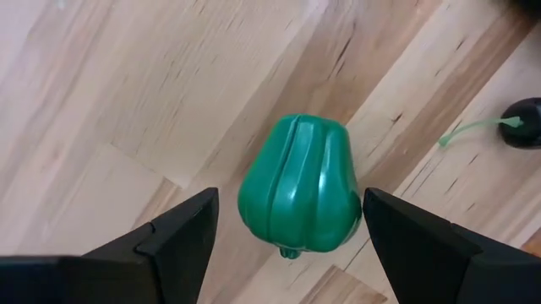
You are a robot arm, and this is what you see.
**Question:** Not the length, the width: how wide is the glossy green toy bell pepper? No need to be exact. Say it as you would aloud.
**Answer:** Forty-five millimetres.

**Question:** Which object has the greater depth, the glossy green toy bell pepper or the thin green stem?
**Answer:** The thin green stem.

